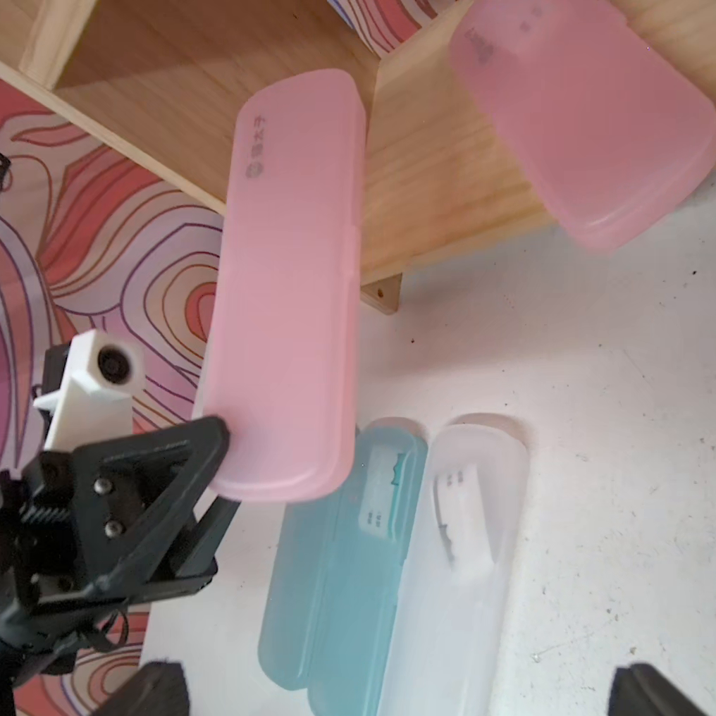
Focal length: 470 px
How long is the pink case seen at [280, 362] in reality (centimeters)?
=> 22 centimeters
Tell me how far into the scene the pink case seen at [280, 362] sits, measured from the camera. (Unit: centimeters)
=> 23 centimeters
